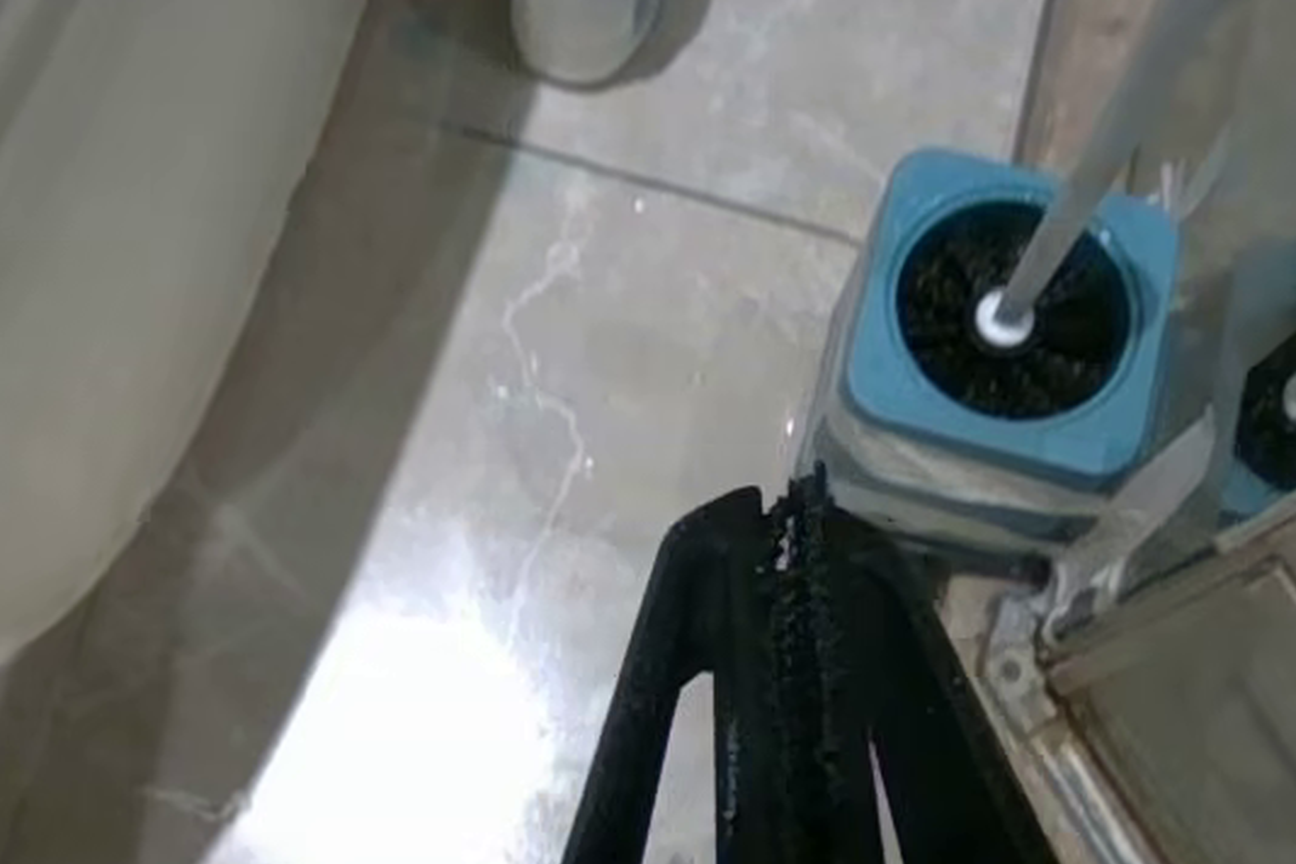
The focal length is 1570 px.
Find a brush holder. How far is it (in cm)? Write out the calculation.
Position in the image: (976, 440)
Edges: (835, 316), (1159, 408)
Apparent span = √((1159 − 835)² + (408 − 316)²) = 337 px
Actual span ≈ 10.9 cm
Distance = focal length × actual span / apparent span = 1570 × 10.9 / 337 = 50.8 cm
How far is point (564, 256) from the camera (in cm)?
70.2
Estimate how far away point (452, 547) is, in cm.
67.0
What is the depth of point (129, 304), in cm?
59.3
